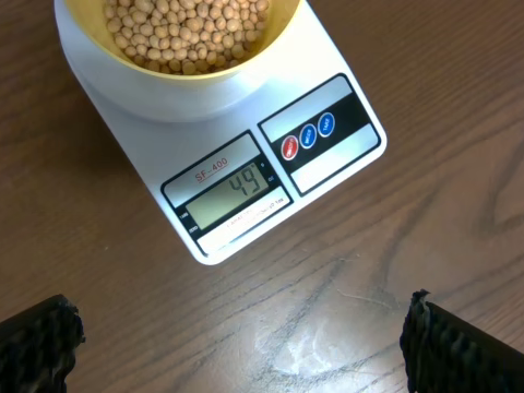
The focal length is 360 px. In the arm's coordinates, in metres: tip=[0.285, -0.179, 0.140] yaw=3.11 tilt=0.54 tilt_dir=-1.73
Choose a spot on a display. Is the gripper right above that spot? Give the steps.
Display: at (227, 195)
Spot straight below the gripper: (225, 262)
Error right in the image ≈ 0.000 m
Error up in the image ≈ 0.044 m
Image right, in the arm's axes = (cos(yaw), sin(yaw)) = (cos(3.11), sin(3.11)) = (-1.000, 0.032)
Image up, in the arm's axes = (-sin(yaw), cos(yaw)) = (-0.032, -1.000)
Move = error right × image right + error up × image up = 0.000 × (-1.000, 0.032) + 0.044 × (-0.032, -1.000) = (-0.001, -0.044) m
Goal = tip + move = (0.285, -0.179) + (-0.001, -0.044) = (0.284, -0.223) m
Length of the move = √((-0.001)² + (-0.044)²) = 0.044 m
Lined up (within 0.02 m)? 0.044 ≥ 0.02, so no
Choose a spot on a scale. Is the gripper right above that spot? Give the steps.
Scale: at (242, 146)
Spot straight below the gripper: (225, 262)
Error right in the image ≈ 0.009 m
Error up in the image ≈ 0.075 m
Image right, in the arm's axes = (cos(yaw), sin(yaw)) = (cos(3.11), sin(3.11)) = (-1.000, 0.032)
Image up, in the arm's axes = (-sin(yaw), cos(yaw)) = (-0.032, -1.000)
Move = error right × image right + error up × image up = 0.009 × (-1.000, 0.032) + 0.075 × (-0.032, -1.000) = (-0.011, -0.075) m
Goal = tip + move = (0.285, -0.179) + (-0.011, -0.075) = (0.274, -0.254) m
Length of the move = √((-0.011)² + (-0.075)²) = 0.076 m
Lined up (within 0.02 m)? 0.076 ≥ 0.02, so no
